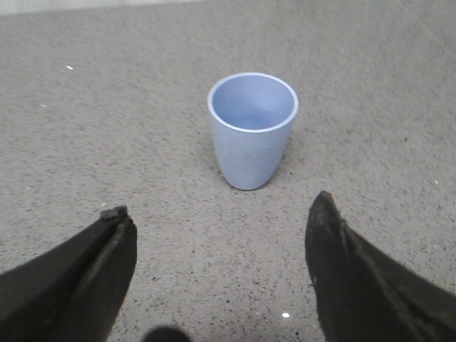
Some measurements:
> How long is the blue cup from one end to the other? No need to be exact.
11 centimetres.
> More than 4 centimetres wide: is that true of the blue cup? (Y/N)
Y.
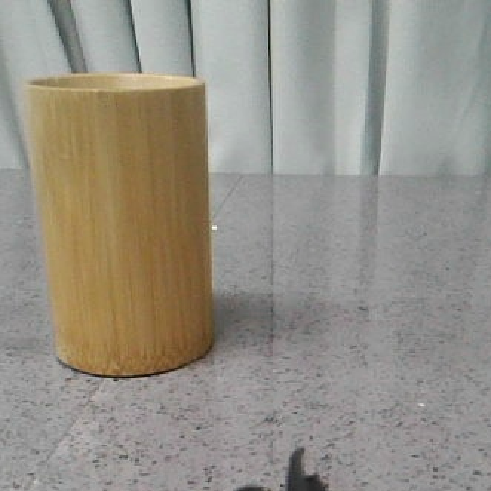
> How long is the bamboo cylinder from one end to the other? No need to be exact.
15 centimetres.
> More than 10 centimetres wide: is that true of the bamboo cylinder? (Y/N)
N.
